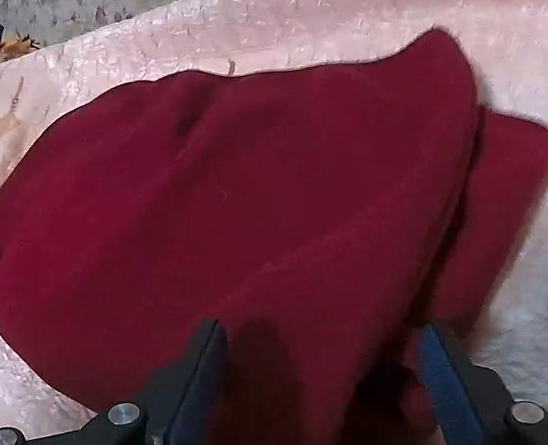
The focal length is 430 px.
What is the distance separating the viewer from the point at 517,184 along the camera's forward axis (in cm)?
17.1

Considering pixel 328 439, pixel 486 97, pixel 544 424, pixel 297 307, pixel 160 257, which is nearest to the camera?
pixel 544 424

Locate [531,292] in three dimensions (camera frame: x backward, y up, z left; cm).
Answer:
(-14.7, -2.8, -10.1)

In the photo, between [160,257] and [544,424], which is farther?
[160,257]

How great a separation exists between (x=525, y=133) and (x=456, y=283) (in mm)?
97

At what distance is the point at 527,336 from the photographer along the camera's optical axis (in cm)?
13.6

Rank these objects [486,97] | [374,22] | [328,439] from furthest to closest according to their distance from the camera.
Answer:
[374,22], [486,97], [328,439]

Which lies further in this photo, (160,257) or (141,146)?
(141,146)

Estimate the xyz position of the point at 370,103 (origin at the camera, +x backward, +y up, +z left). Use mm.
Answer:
(-220, 63, -51)

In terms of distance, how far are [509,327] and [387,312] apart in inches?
2.07

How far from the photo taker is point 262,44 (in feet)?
1.253

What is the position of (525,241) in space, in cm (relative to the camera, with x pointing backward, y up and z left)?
(-16.3, -0.9, -10.8)

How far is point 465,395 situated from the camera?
7.7 centimetres

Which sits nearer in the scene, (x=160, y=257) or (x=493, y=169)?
(x=493, y=169)

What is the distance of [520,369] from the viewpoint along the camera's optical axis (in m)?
0.129

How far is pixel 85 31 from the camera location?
1.781ft

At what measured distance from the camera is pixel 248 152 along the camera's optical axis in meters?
0.226

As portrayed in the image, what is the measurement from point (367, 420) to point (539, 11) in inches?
11.53

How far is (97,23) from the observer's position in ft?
1.721

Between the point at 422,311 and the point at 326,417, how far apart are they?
0.178ft

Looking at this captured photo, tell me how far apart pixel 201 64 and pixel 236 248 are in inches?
11.79

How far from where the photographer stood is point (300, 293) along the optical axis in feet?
0.466

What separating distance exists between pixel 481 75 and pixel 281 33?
189mm
